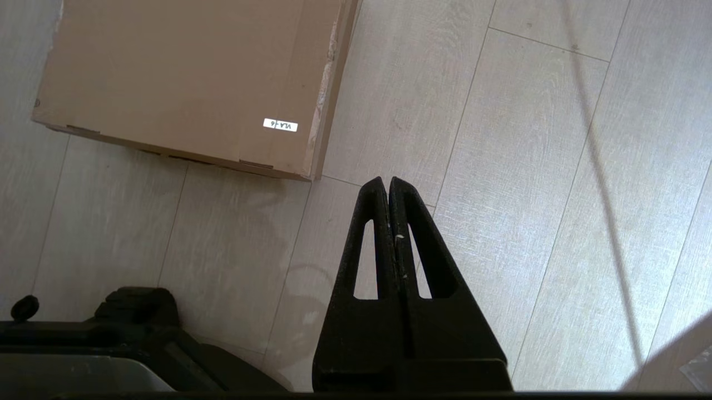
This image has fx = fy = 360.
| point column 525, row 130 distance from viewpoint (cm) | 49.4 |
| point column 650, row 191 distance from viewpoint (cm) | 48.8 |
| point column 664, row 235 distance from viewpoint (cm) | 49.1 |
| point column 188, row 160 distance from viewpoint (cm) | 56.3 |
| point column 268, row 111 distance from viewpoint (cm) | 41.6 |
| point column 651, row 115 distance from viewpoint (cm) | 48.1 |
